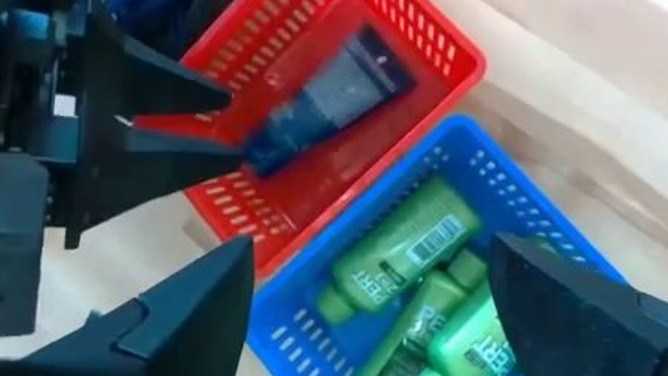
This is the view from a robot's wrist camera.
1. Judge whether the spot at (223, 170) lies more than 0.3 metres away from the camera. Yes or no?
no
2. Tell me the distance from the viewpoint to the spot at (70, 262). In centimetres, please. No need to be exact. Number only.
35
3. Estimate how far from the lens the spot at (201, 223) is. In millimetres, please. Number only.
317
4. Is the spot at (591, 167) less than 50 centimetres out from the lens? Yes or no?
yes
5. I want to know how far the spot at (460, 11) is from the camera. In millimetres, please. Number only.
270
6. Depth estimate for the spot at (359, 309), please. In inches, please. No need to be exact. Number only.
10
